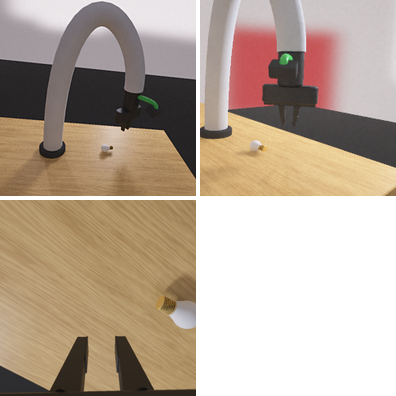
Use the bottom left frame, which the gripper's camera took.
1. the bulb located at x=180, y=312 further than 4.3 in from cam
yep
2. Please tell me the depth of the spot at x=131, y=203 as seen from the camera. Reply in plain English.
The scene depth at the spot at x=131, y=203 is 6.6 in.
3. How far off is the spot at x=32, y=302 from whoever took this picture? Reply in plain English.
In this image, the depth of the spot at x=32, y=302 is roughly 8.2 in.
